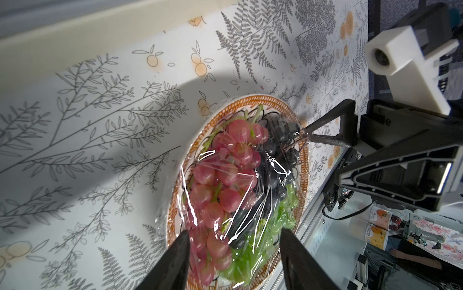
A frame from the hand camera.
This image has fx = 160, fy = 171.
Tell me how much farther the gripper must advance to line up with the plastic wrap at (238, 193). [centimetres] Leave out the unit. 4.5
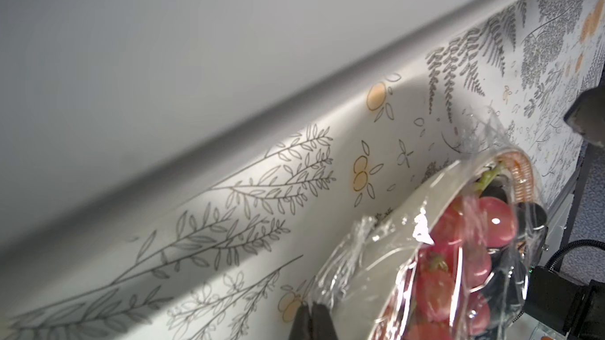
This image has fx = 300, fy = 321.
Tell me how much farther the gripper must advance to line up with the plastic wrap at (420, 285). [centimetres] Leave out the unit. 3.0
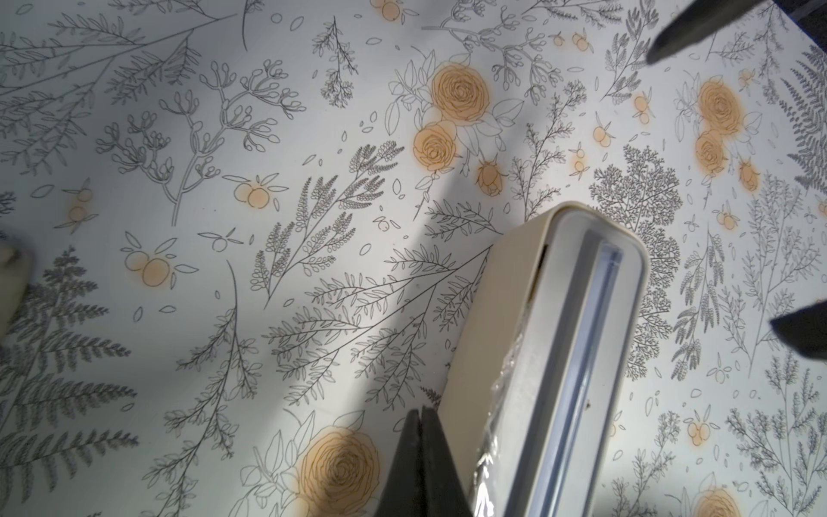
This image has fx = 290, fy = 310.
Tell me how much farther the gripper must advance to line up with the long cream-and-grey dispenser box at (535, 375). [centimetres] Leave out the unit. 1.8
